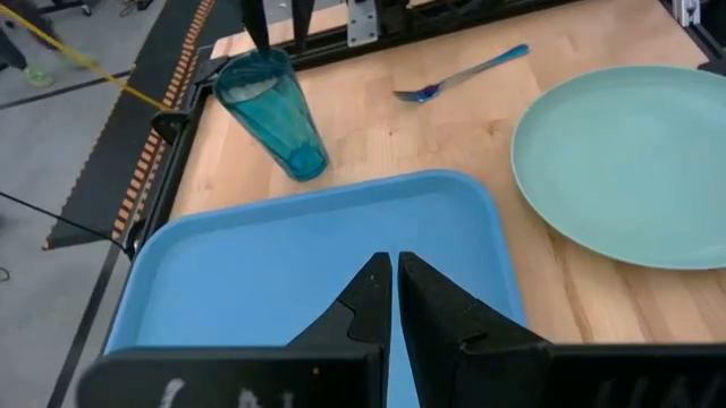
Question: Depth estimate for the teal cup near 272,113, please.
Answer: It's about 0.395 metres away.

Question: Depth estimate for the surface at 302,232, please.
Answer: It's about 0.452 metres away.

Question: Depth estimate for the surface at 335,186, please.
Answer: It's about 0.481 metres away.

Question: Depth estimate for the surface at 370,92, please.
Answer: It's about 0.559 metres away.

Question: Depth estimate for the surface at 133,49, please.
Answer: It's about 2.836 metres away.

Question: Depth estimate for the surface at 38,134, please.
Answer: It's about 2.535 metres away.

